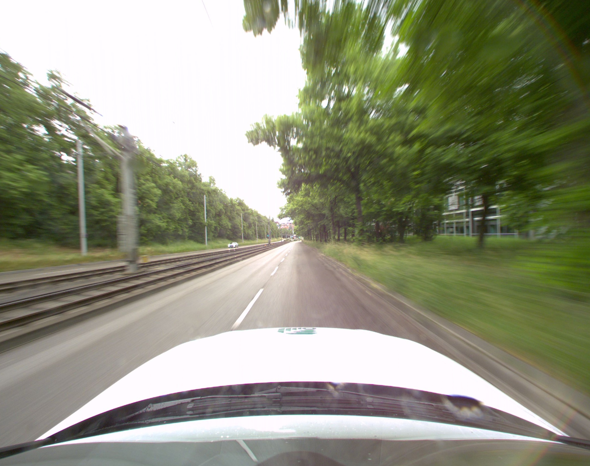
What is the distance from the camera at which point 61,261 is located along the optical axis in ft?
60.4

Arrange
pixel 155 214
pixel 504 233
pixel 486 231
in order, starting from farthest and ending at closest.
1. pixel 155 214
2. pixel 486 231
3. pixel 504 233

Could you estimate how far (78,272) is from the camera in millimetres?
13795

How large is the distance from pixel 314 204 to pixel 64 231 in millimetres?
24843

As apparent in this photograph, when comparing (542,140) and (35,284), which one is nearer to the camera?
(542,140)

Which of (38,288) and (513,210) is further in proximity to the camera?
(513,210)

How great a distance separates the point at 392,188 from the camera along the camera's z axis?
12.6 meters

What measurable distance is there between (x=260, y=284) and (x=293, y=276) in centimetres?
188

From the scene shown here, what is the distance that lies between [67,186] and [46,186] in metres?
1.35

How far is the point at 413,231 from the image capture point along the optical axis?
1015 inches

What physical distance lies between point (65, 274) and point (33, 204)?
11.3m

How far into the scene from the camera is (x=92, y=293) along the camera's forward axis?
7.15 metres

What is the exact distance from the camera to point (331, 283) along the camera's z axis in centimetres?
804

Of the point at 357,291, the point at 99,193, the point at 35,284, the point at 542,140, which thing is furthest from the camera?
the point at 99,193

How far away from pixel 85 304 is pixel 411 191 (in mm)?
14396

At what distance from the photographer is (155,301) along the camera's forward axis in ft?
19.9

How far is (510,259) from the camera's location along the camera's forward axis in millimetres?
3722

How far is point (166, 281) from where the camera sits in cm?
891

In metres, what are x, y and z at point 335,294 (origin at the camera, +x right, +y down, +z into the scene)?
(1.11, 1.67, 6.47)

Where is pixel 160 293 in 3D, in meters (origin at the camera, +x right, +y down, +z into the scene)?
(-4.00, 1.76, 6.96)

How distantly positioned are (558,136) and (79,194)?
1248 inches

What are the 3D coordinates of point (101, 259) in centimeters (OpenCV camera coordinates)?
(-1809, 245, 2192)
